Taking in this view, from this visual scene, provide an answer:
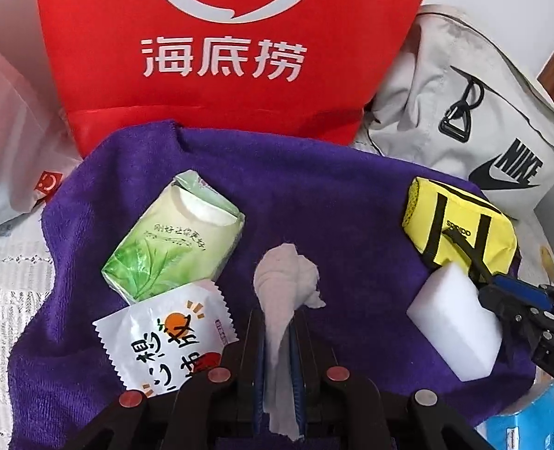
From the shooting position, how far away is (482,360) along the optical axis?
0.14 metres

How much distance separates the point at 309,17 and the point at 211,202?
0.396 ft

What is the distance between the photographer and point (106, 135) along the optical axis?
0.564 ft

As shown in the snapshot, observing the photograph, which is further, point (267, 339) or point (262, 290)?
point (262, 290)

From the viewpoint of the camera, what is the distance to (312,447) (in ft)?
0.39

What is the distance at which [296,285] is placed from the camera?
0.419 ft

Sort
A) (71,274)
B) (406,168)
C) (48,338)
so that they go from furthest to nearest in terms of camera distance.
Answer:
(406,168), (71,274), (48,338)

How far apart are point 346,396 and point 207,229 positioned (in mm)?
111

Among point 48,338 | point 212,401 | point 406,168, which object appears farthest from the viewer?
point 406,168

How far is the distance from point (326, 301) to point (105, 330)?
5.03 inches

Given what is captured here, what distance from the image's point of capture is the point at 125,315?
0.11m

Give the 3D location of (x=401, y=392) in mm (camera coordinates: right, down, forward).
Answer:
(82, 107, 150)

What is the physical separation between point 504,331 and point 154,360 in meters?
0.24

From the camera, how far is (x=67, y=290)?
10.9cm

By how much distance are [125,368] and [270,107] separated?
0.572ft

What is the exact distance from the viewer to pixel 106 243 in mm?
138

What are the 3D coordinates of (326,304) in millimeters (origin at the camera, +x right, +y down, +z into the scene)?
(31, 49, 172)

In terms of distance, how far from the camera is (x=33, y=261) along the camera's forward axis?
0.14 m

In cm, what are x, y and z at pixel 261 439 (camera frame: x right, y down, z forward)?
(-0.8, 10.9, 11.6)

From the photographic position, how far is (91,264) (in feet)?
0.41

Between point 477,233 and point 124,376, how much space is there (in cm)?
26.7

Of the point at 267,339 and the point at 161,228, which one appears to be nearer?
the point at 267,339
